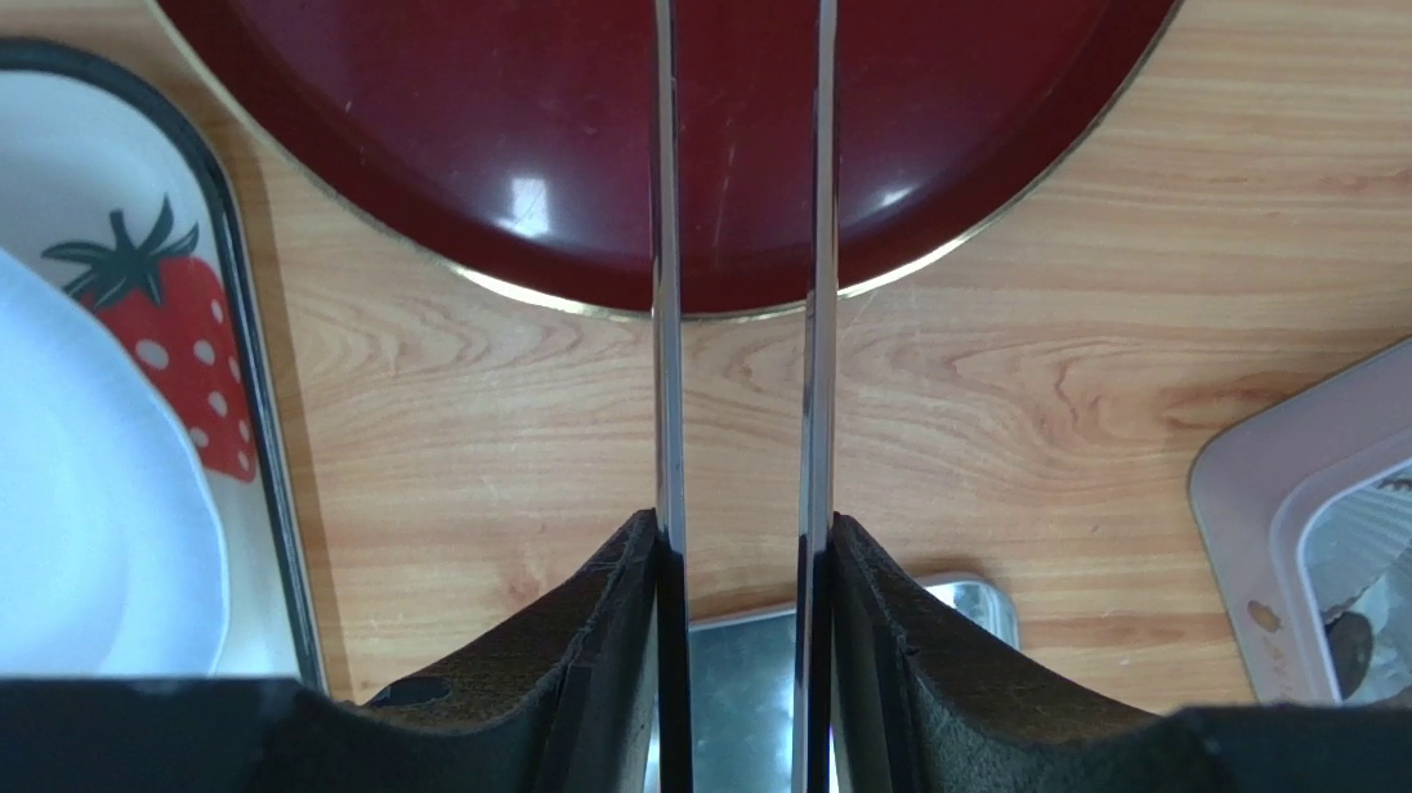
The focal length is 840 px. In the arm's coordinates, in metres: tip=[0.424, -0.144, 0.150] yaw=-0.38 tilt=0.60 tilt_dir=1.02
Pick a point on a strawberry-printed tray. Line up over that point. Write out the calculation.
Strawberry-printed tray: at (164, 325)
Where the gripper would land: (701, 371)
Error right in the image ~ -0.165 m
Error up in the image ~ 0.018 m
Image right, in the arm's axes = (cos(yaw), sin(yaw)) = (cos(-0.38), sin(-0.38)) = (0.929, -0.371)
Image up, in the arm's axes = (-sin(yaw), cos(yaw)) = (0.371, 0.929)
Move = error right * image right + error up * image up = -0.165 * (0.929, -0.371) + 0.018 * (0.371, 0.929) = (-0.147, 0.078) m
Target = tip + move = (0.424, -0.144) + (-0.147, 0.078) = (0.277, -0.066) m
Distance to move = sqrt((-0.147)**2 + 0.078**2) = 0.166 m
Lined up before moving (within 0.02 m)? 0.166 >= 0.02, so no
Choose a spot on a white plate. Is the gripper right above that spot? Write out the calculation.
White plate: at (28, 500)
Where the gripper would land: (701, 371)
Error right in the image ~ -0.211 m
Error up in the image ~ -0.036 m
Image right, in the arm's axes = (cos(yaw), sin(yaw)) = (cos(-0.38), sin(-0.38)) = (0.929, -0.371)
Image up, in the arm's axes = (-sin(yaw), cos(yaw)) = (0.371, 0.929)
Move = error right * image right + error up * image up = -0.211 * (0.929, -0.371) + (-0.036) * (0.371, 0.929) = (-0.209, 0.045) m
Target = tip + move = (0.424, -0.144) + (-0.209, 0.045) = (0.215, -0.099) m
Distance to move = sqrt((-0.209)**2 + 0.045**2) = 0.214 m
Lined up (within 0.02 m)? 0.214 >= 0.02, so no
